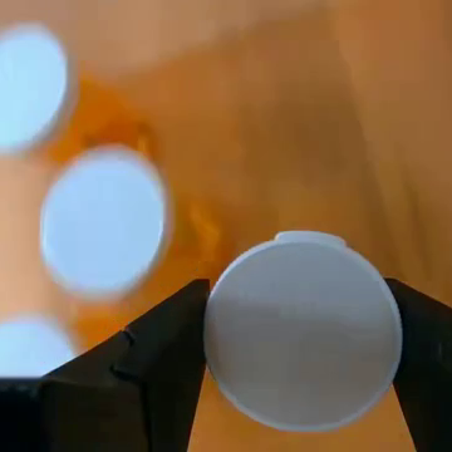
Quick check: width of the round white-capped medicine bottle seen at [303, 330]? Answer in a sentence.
The breadth of the round white-capped medicine bottle seen at [303, 330] is about 4.2 centimeters.

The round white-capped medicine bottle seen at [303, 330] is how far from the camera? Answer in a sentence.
The depth of the round white-capped medicine bottle seen at [303, 330] is 8.7 centimeters.

